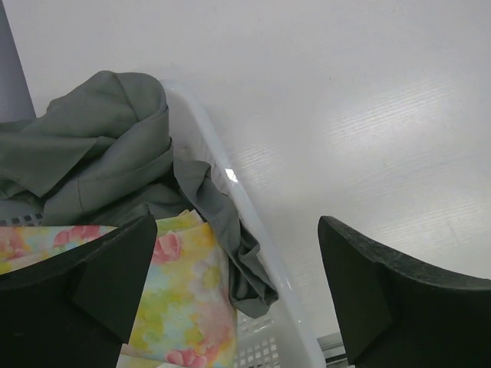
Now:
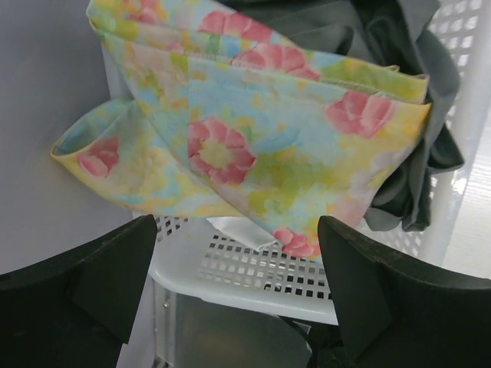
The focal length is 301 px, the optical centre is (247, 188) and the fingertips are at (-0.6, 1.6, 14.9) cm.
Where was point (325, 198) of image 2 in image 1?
[183, 311]
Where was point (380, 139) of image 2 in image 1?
[185, 256]
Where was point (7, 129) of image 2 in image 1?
out of view
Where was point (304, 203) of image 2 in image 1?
[171, 323]
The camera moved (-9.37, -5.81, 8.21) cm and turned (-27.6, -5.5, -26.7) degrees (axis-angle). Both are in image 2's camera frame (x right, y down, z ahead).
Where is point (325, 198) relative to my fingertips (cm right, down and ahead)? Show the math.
Same point in image 1: (183, 311)
Lens distortion: small
Corrected for the turn = (183, 311) rotated by (27.6, 5.5, 26.7) degrees = (202, 132)
Parallax in x = 202 - 325 = -123 px
Pixels from centre = 202 - 247 = -45 px
Depth = (focal length * move right - pixels from centre * move ahead) / parallax = (301 * (-9.37) - (-45) * 8.21) / (-123) = (-2820.37 - (-369.45)) / (-123) = -2450.92 / (-123) = 19.9 cm
Right of the camera = (x - centre x) * depth / focal length = (325 - 247) * 19.9 / 301 = 5.2 cm
Down from the camera = (y - centre y) * depth / focal length = (198 - 188) * 19.9 / 301 = 0.7 cm
Offset = (right, down, depth) - fingertips = (5.2, 0.7, 19.9) - (-0.6, 1.6, 14.9) = (5.8, -0.9, 5.0) cm
Between the fingers? no
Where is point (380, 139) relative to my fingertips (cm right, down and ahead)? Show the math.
Same point in image 1: (185, 256)
Lens distortion: small
Corrected for the turn = (185, 256) rotated by (27.6, 5.5, 26.7) degrees = (223, 84)
Parallax in x = 223 - 380 = -157 px
Pixels from centre = 223 - 247 = -24 px
Depth = (focal length * move right - pixels from centre * move ahead) / parallax = (301 * (-9.37) - (-24) * 8.21) / (-157) = (-2820.37 - (-197.04)) / (-157) = -2623.33 / (-157) = 16.7 cm
Right of the camera = (x - centre x) * depth / focal length = (380 - 247) * 16.7 / 301 = 7.4 cm
Down from the camera = (y - centre y) * depth / focal length = (139 - 188) * 16.7 / 301 = -2.7 cm
Offset = (right, down, depth) - fingertips = (7.4, -2.7, 16.7) - (-0.6, 1.6, 14.9) = (8.0, -4.3, 1.8) cm
Between the fingers? no
